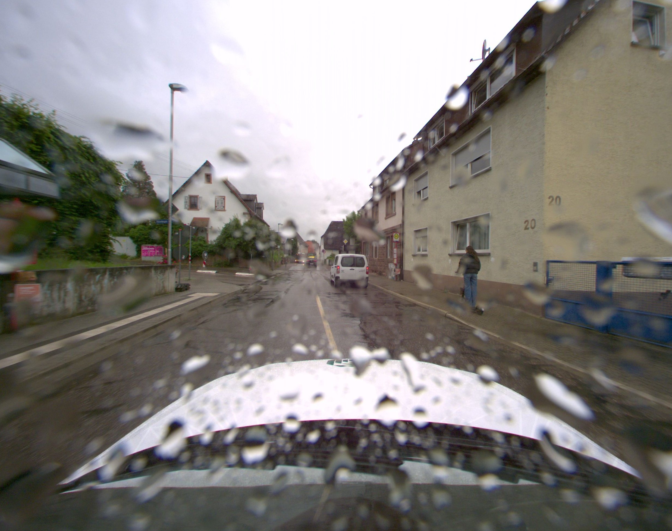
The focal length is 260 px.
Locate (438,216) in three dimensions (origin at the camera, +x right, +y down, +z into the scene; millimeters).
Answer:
(4810, -2258, 12056)

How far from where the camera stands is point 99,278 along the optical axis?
22.8ft

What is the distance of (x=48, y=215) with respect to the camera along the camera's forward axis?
7831 mm

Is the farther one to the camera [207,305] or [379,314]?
[207,305]

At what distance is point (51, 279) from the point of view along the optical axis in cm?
569

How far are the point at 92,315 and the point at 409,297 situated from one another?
930 cm

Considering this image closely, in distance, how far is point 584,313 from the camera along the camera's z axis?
5.81m

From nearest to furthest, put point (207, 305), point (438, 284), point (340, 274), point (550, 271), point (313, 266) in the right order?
point (550, 271), point (207, 305), point (438, 284), point (340, 274), point (313, 266)

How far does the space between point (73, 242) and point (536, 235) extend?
13.7 metres

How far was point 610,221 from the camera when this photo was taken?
6.96 metres

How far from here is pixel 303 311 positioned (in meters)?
7.65

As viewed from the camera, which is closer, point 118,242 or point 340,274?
point 118,242

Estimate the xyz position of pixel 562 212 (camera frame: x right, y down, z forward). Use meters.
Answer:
(6.03, -1.38, 6.78)

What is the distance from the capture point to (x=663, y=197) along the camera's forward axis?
7.11m

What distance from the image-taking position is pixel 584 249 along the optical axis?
6887 mm

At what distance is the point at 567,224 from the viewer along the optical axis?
6.80 m

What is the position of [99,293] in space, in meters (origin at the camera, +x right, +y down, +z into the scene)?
(-6.03, 0.70, 6.98)

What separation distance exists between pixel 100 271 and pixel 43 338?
8.85 ft

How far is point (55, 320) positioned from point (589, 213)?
1305 cm

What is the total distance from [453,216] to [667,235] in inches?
235

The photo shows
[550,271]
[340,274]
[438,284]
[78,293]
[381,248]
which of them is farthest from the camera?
[381,248]

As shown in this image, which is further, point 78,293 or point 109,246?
point 109,246

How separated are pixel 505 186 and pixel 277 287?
10.6 m
